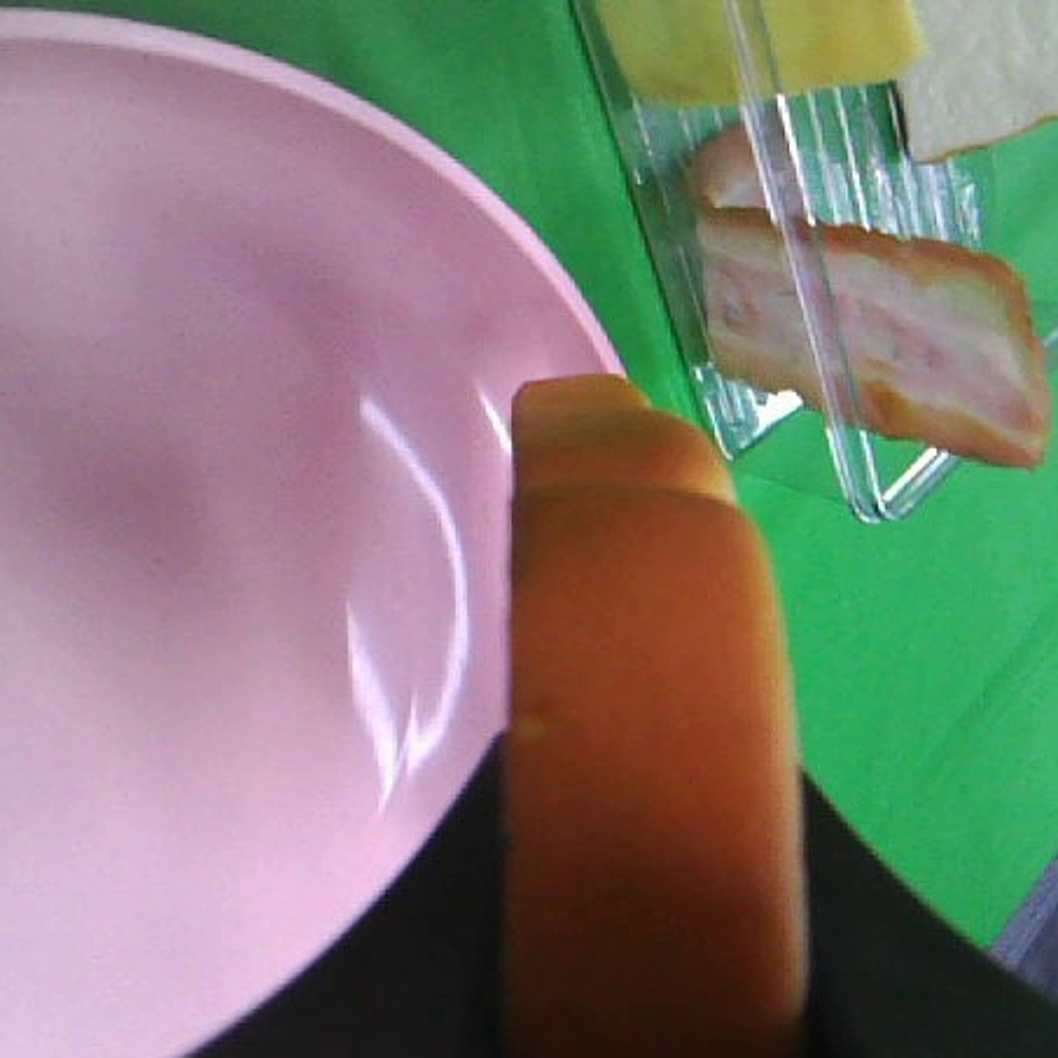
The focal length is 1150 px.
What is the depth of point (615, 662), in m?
0.072
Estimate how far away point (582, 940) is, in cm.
6.7
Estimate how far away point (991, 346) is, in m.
0.201
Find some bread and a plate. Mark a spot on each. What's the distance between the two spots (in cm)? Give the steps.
Bread: at (657, 979), depth ≈ 6.7 cm
Plate: at (216, 328), depth ≈ 18.4 cm
Gap across the image ≈ 8.7 cm
Depth gap = 18.4 − 6.7 = 11.7 cm
Straight-line distance = √(gap across the image² + depth gap²) = √(8.7² + 11.7²) = 14.6 cm
